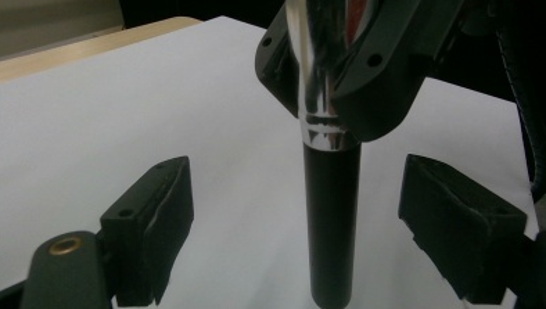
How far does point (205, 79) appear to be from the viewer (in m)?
0.36

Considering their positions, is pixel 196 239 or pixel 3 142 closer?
pixel 196 239

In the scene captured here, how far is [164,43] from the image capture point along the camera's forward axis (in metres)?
0.43

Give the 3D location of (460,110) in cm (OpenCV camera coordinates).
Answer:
(24.0, -5.7, 38.6)

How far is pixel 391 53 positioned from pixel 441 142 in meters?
0.30

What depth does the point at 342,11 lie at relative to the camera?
0.07m

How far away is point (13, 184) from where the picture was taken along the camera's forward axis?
208mm

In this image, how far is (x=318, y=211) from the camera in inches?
3.72

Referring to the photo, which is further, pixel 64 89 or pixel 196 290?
pixel 64 89

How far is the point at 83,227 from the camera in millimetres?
190

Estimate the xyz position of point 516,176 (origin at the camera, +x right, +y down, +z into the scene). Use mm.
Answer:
(235, 21, 292)

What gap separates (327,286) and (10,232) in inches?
7.66

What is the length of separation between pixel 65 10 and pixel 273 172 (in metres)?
1.59

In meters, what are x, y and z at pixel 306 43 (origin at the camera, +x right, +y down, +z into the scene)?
(0.008, -0.026, 0.070)

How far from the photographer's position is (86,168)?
0.23 m

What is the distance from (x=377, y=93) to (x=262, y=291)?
0.14 metres

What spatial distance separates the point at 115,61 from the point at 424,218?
1.300 ft

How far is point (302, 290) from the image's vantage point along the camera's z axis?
178 mm

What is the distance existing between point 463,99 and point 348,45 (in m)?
0.42

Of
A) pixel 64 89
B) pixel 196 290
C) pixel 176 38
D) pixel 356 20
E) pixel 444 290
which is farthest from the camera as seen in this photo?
pixel 176 38

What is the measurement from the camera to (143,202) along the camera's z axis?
6.7 cm

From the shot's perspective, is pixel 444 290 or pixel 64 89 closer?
pixel 444 290

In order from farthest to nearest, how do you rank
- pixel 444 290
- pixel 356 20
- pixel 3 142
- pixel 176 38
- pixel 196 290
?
pixel 176 38 → pixel 3 142 → pixel 444 290 → pixel 196 290 → pixel 356 20
